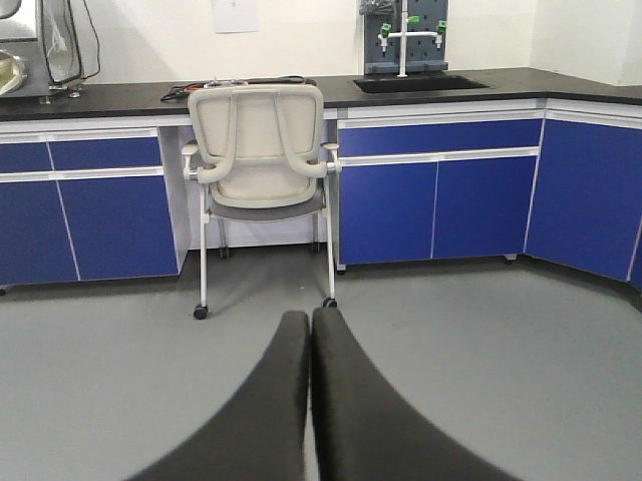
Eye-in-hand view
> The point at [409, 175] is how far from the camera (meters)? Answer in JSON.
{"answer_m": 1.948}
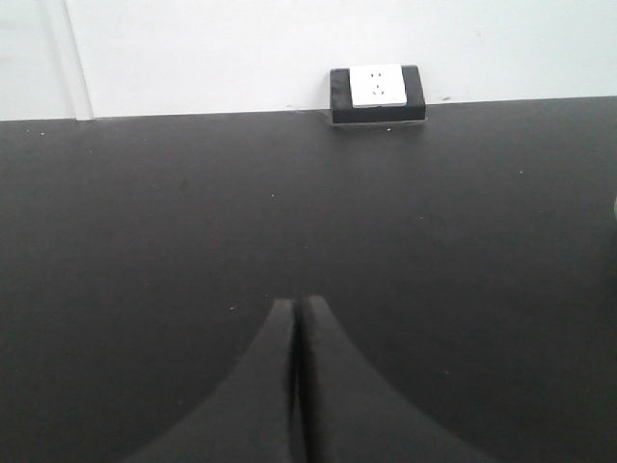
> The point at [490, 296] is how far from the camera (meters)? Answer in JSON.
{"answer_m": 0.369}
